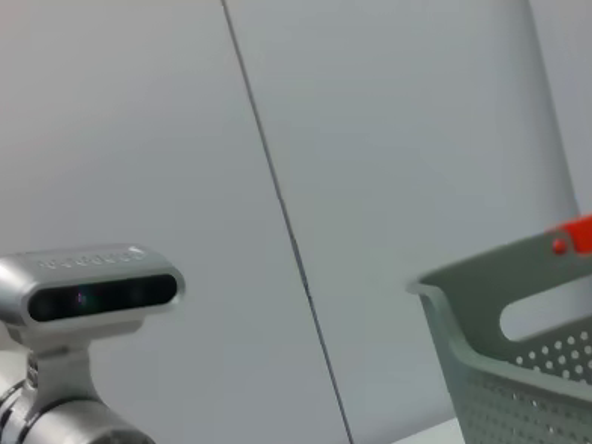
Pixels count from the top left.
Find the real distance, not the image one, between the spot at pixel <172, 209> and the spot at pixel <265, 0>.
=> about 8.1 inches
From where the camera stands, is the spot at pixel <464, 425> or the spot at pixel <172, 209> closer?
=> the spot at pixel <464, 425>
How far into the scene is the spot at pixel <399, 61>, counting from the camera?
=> about 34.8 inches
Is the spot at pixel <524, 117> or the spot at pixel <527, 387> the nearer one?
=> the spot at pixel <527, 387>
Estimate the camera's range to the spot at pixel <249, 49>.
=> about 33.1 inches
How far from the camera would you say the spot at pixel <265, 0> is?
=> about 33.2 inches
